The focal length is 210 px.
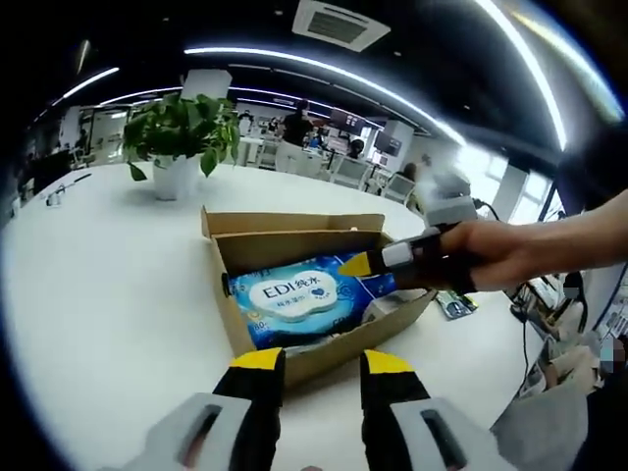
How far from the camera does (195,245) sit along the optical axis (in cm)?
32.1

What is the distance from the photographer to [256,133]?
438.4cm

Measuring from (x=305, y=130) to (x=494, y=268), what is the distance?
282.1 cm

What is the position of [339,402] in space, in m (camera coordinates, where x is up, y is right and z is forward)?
(-0.155, 0.017, 0.177)

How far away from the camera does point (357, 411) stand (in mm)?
171

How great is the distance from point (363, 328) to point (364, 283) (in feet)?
0.352

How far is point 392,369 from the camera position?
0.264 ft

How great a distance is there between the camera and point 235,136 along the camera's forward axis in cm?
47.4

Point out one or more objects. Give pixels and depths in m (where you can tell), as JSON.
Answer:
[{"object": "open cardboard shoe box", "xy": [294, 226]}, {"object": "potted plant", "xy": [179, 137], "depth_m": 0.322}, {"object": "blue-and-white wipes pack", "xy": [294, 294], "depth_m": 0.229}, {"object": "small printed packet", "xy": [454, 304], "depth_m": 0.395}]

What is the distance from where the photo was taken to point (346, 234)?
32.6 cm

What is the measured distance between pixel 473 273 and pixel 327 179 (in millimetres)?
2796

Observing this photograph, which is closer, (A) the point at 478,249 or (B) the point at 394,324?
(A) the point at 478,249

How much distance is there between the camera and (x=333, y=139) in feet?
9.531

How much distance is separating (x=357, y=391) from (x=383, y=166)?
12.675 ft

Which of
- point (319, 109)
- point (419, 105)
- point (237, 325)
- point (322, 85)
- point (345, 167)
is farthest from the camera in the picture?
point (319, 109)

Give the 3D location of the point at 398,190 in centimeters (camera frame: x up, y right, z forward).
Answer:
(97.0, 113.7, 285.8)

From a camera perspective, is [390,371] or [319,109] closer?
[390,371]

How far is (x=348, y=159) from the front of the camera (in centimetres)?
239.8
